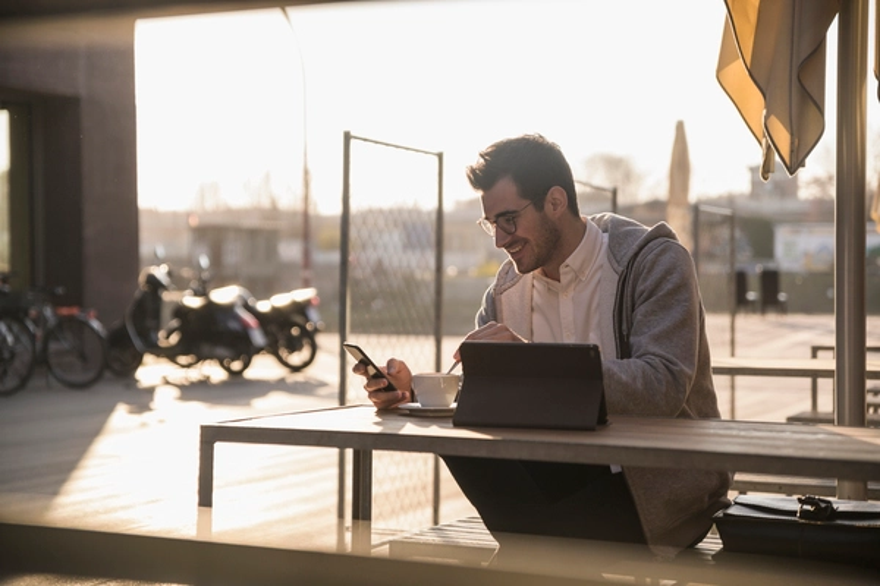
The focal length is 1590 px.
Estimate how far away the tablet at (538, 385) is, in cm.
279.0
